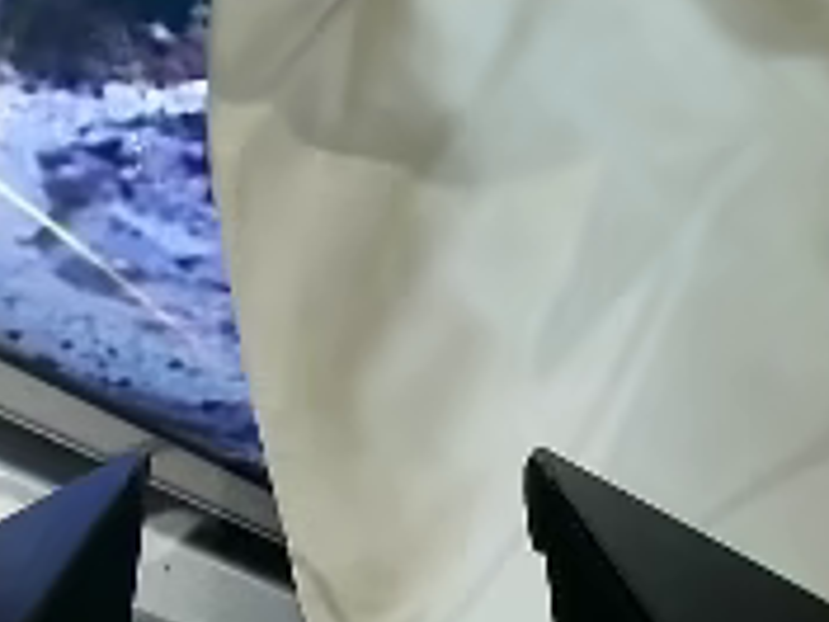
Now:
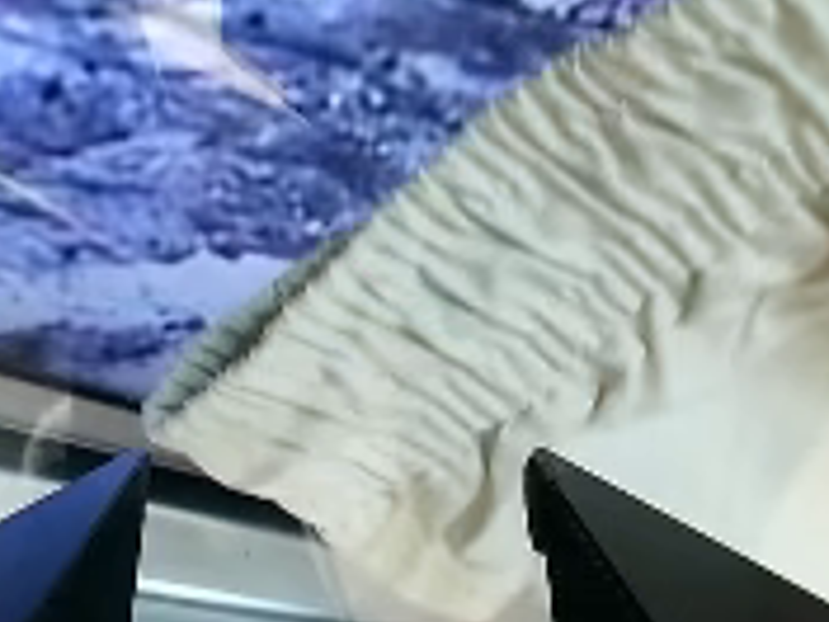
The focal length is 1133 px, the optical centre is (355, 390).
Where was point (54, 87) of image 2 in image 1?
moved
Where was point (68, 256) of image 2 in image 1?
moved
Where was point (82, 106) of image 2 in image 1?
moved
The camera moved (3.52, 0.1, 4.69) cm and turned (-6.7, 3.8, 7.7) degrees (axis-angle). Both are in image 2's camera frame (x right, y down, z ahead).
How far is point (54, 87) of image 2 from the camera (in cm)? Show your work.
Match in image 1: it moved, so can't triangulate
Estimated depth ≈ 15.8 cm
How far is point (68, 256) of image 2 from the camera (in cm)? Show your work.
Match in image 1: it moved, so can't triangulate
Estimated depth ≈ 17.9 cm
